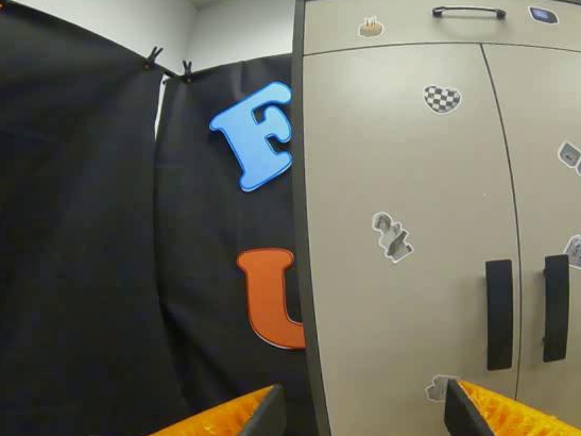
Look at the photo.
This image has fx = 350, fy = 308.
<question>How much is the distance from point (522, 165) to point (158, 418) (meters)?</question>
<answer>It comes to 1.099 meters.</answer>
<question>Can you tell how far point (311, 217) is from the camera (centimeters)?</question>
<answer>It's 44.8 centimeters away.</answer>
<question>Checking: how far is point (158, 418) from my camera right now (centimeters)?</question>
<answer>77.7 centimeters.</answer>
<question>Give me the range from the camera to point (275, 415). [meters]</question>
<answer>Looks like 0.126 meters.</answer>
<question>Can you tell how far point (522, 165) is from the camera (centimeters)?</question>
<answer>About 37.5 centimeters from the camera.</answer>
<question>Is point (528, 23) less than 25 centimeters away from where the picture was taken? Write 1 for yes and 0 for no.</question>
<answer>0</answer>
